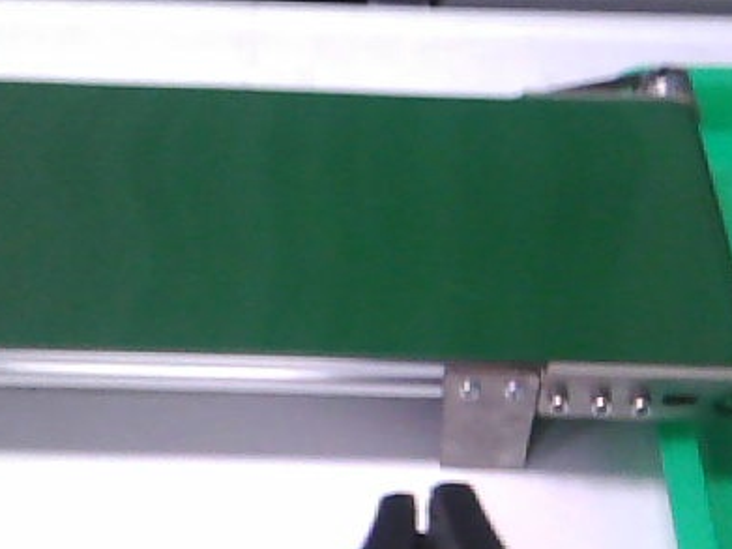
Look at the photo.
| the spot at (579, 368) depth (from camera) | 30.8 cm |
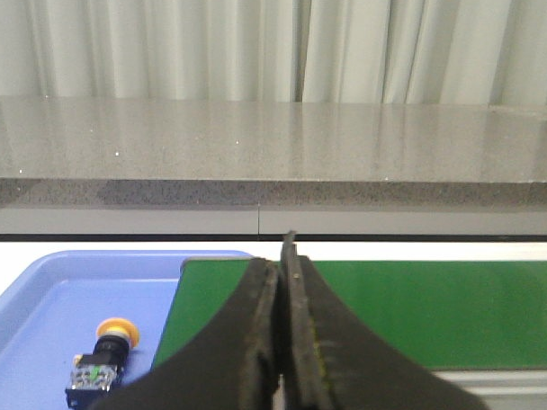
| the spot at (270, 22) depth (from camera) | 111.8 cm |
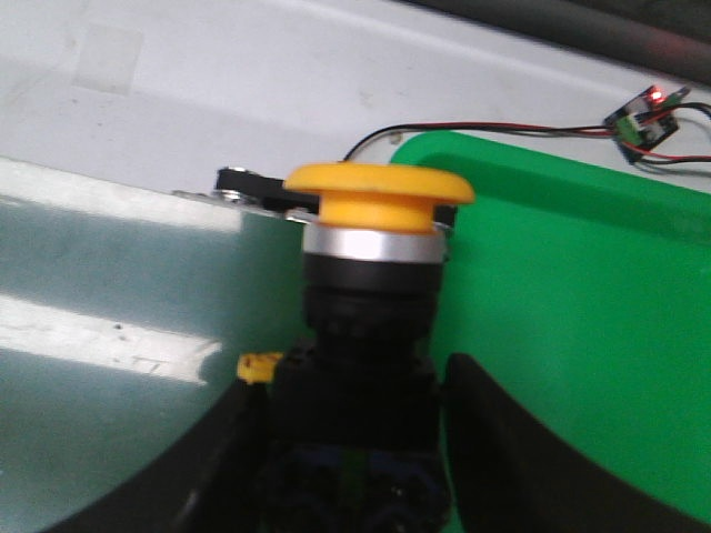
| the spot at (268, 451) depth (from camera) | 7.9 cm |
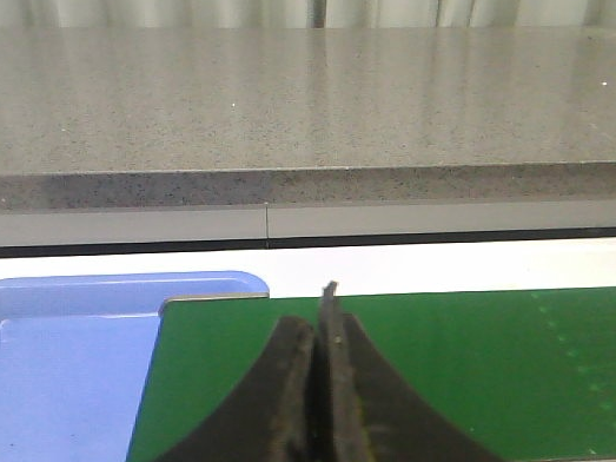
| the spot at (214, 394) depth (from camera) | 35.5 cm |
